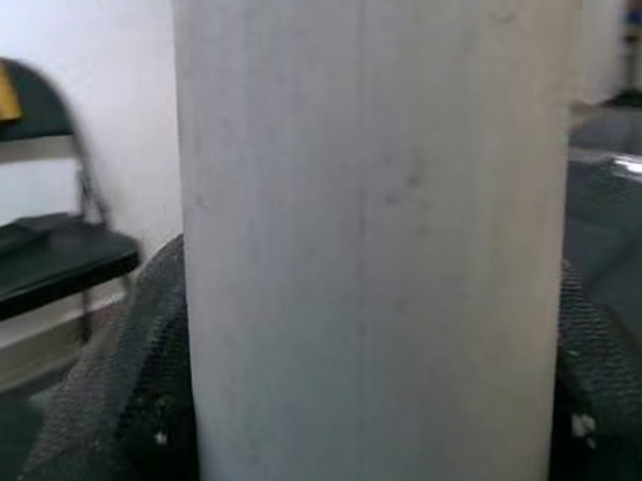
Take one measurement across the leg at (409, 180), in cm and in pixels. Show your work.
Physical size ≈ 3.8 cm
Edges: (181, 180), (564, 180)
Size in the image = 564 - 181 = 383 px
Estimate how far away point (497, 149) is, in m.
0.057
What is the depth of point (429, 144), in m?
0.055
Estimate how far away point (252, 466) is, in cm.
5.7
